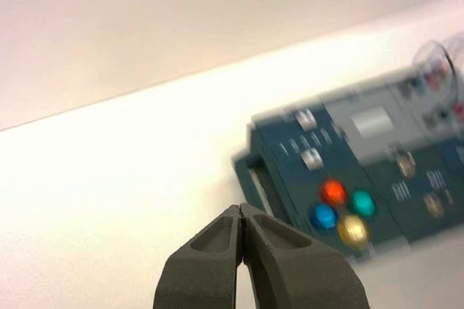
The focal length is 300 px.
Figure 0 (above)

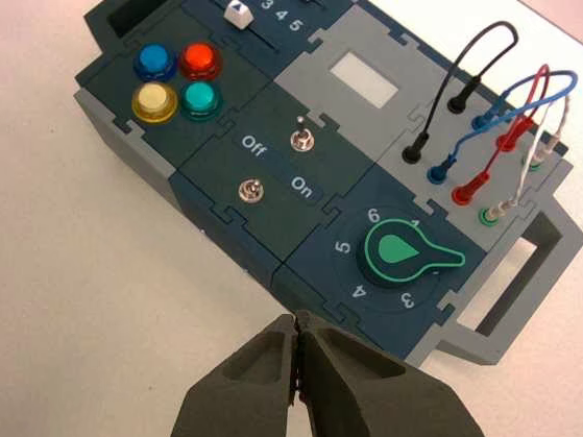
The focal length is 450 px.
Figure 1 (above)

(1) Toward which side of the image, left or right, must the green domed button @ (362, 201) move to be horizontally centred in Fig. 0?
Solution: Left
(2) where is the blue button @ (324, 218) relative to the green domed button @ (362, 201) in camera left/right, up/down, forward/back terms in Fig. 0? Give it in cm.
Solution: Left 5 cm; down 2 cm; back 1 cm
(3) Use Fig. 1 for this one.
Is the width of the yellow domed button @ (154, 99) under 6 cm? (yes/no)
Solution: Yes
